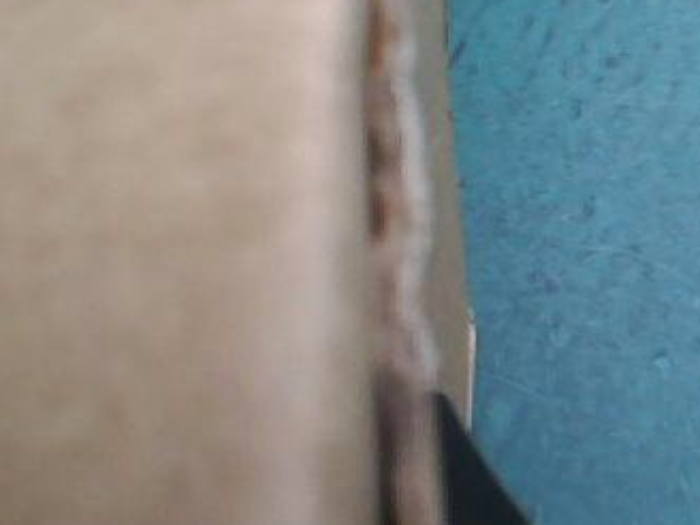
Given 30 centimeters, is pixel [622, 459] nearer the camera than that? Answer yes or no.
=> yes
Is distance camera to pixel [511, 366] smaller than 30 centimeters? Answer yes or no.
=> yes
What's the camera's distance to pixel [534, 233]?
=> Pixel [534, 233] sits about 25 centimeters away.
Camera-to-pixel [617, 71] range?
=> 26 centimeters.
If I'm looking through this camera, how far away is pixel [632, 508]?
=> Roughly 22 centimeters.
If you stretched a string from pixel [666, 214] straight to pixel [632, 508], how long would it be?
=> 7 centimeters or so.
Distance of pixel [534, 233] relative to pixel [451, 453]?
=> roughly 15 centimeters
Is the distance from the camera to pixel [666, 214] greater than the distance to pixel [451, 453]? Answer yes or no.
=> yes
